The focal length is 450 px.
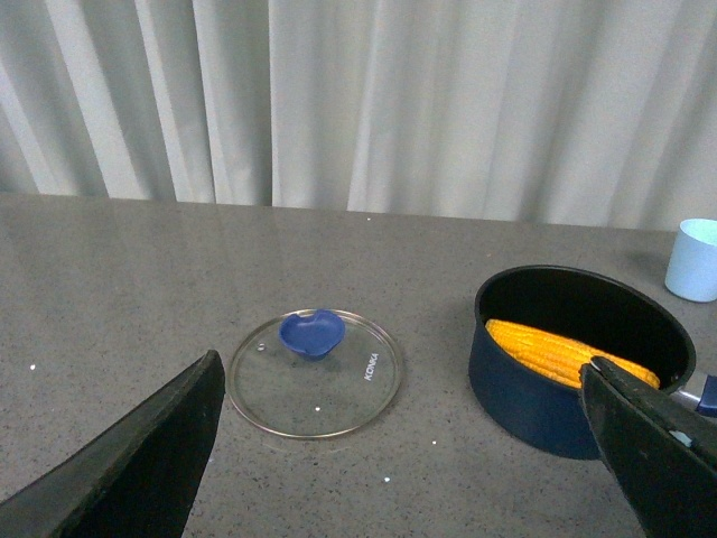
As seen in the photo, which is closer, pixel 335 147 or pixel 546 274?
pixel 546 274

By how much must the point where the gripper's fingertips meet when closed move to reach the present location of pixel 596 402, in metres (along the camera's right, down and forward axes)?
(0.042, 0.005, -0.008)

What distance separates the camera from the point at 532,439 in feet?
1.184

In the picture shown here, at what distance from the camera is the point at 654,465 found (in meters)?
0.078

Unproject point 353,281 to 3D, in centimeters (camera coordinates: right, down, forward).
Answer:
(-0.5, 0.8, 57.1)

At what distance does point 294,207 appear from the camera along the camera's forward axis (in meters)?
0.768

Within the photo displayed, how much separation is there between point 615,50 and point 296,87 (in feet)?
1.406

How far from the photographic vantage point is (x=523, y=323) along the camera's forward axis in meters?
0.469

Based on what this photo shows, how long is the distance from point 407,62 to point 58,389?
57.1 cm

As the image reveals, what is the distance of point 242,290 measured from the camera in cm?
55.3

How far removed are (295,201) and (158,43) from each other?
295 millimetres

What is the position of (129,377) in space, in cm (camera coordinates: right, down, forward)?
(-22.0, 9.8, 42.8)

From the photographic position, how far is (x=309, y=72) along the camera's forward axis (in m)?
0.639

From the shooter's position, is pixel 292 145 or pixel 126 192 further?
pixel 126 192

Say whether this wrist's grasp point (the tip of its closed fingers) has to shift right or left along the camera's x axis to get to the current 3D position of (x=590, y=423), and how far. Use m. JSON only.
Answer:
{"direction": "right", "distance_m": 0.042}

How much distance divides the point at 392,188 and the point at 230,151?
0.263m

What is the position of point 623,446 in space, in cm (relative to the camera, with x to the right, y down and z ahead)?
(5.1, 3.3, 8.5)

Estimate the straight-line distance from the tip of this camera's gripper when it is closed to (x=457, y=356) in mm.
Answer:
370

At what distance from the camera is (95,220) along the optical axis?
731 mm

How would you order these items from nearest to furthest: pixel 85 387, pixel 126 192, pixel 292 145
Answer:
pixel 85 387
pixel 292 145
pixel 126 192

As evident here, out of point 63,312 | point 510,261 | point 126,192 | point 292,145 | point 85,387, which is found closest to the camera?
point 85,387

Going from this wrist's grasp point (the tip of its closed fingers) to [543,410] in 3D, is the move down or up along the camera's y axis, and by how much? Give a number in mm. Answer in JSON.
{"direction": "down", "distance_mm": 81}

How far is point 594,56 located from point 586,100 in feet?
0.180

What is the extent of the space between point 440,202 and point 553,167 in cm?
17.8

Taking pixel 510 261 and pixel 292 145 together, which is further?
pixel 292 145

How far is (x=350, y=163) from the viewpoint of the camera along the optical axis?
2.329ft

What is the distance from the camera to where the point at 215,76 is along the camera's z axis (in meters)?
0.631
